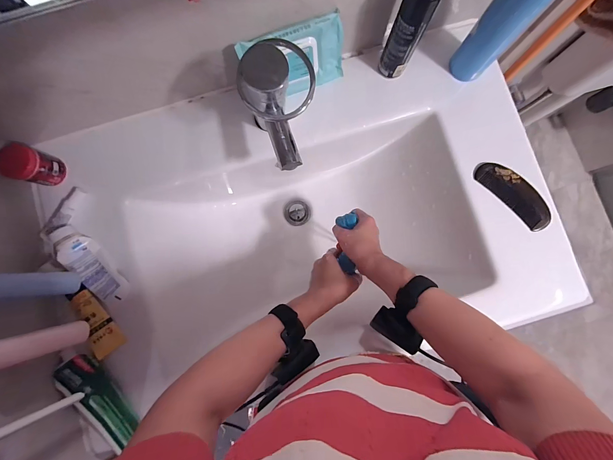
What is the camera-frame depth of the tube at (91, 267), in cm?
45.6
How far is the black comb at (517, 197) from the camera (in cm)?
46.8
